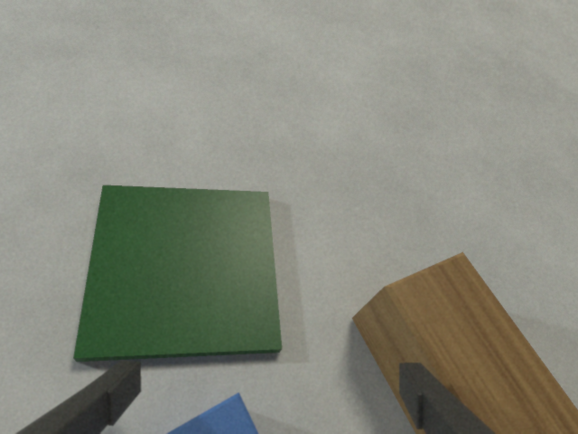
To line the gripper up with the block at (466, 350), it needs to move 2.5 inches to the right.
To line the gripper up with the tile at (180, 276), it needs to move 1.5 inches to the left.
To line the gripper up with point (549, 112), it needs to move 7.0 inches to the right.
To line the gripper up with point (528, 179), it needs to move 5.5 inches to the right.
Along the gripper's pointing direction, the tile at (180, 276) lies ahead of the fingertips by 1.4 inches.
